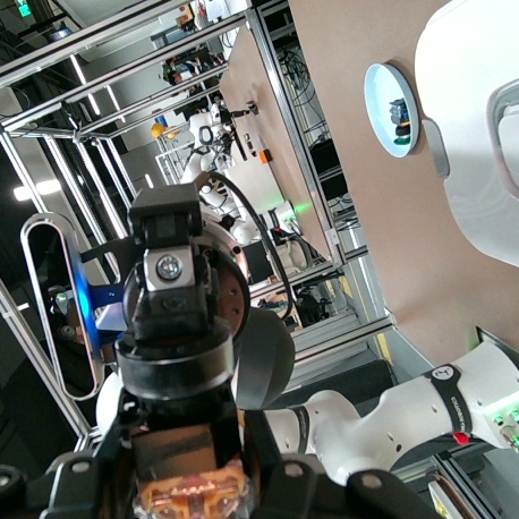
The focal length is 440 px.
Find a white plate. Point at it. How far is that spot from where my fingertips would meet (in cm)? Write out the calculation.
Where the fingertips would meet: pixel (196, 433), depth ≈ 16.4 cm
White plate: pixel (386, 85), depth ≈ 80.4 cm
Ahead = object depth − fingertip depth = 80.4 − 16.4 = 64.0 cm
Right of the fingertips ≈ 31.0 cm
Down from the fingertips ≈ -40.7 cm
Straight-line distance = √(ahead² + right² + down²) = √(64.0² + 31.0² + (-40.7)²) = 81.9 cm
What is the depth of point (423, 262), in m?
1.024
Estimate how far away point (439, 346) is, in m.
1.147
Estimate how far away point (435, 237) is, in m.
0.907
